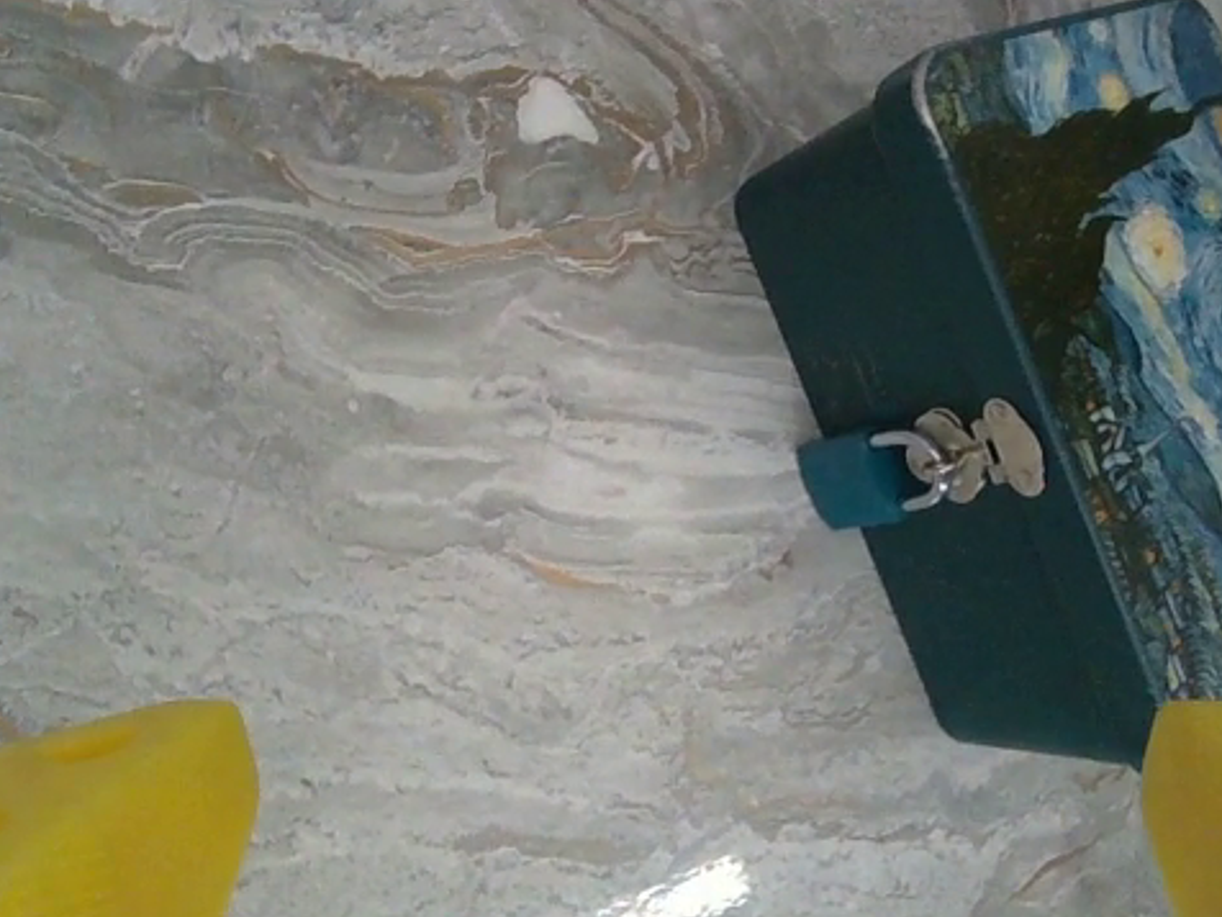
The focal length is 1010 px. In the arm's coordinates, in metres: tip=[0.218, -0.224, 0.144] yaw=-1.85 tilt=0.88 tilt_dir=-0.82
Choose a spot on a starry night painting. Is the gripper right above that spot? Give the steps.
Starry night painting: at (1100, 134)
Going straight down, the gripper lands at: (353, 705)
Offset right in the picture ≈ 0.145 m
Offset up in the picture ≈ 0.130 m
Picture right, in the arm's axes = (cos(yaw), sin(yaw)) = (cos(-1.85), sin(-1.85)) = (-0.276, -0.961)
Picture up, in the arm's axes = (-sin(yaw), cos(yaw)) = (0.961, -0.276)
Move = offset right * picture right + offset up * picture up = 0.145 * (-0.276, -0.961) + 0.130 * (0.961, -0.276) = (0.085, -0.175) m
New position = tip + move = (0.218, -0.224) + (0.085, -0.175) = (0.303, -0.399) m
Distance to move = sqrt(0.085^2 + (-0.175)^2) = 0.195 m
Lined up (within 0.02 m)? 0.195 >= 0.02, so no
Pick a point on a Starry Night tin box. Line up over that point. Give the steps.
Starry Night tin box: at (1100, 453)
Going straight down, the gripper lands at: (353, 705)
Offset right in the picture ≈ 0.137 m
Offset up in the picture ≈ 0.053 m
Picture right, in the arm's axes = (cos(yaw), sin(yaw)) = (cos(-1.85), sin(-1.85)) = (-0.276, -0.961)
Picture up, in the arm's axes = (-sin(yaw), cos(yaw)) = (0.961, -0.276)
Move = offset right * picture right + offset up * picture up = 0.137 * (-0.276, -0.961) + 0.053 * (0.961, -0.276) = (0.013, -0.146) m
New position = tip + move = (0.218, -0.224) + (0.013, -0.146) = (0.231, -0.370) m
Distance to move = sqrt(0.013^2 + (-0.146)^2) = 0.147 m
Lined up before moving (within 0.02 m)? 0.147 >= 0.02, so no
